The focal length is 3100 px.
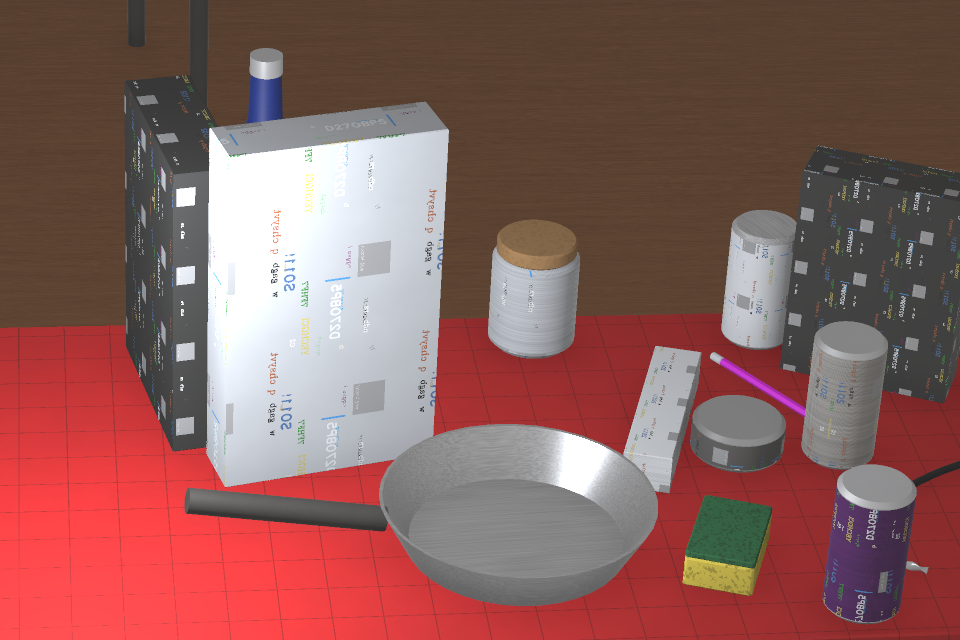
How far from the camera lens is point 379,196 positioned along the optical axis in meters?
2.64

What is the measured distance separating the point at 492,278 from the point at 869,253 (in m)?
0.36

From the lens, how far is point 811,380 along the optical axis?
2.79 meters

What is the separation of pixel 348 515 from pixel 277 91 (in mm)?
423

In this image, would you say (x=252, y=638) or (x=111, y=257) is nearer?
(x=252, y=638)

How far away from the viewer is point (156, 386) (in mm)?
2812

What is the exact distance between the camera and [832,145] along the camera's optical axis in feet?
15.82

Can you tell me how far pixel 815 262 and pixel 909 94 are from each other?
7.085ft

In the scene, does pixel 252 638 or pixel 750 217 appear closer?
pixel 252 638

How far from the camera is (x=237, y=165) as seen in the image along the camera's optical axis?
2.57 meters

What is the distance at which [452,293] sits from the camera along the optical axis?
14.290 feet

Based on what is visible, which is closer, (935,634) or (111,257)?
(935,634)

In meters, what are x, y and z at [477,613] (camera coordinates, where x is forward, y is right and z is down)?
(2.586, -0.002, 0.245)

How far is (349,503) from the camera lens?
2.63 metres

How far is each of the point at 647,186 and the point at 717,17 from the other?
0.65 meters

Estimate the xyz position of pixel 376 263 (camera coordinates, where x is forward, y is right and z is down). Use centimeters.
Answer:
(267.3, -8.9, -4.9)

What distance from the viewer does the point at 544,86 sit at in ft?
16.25
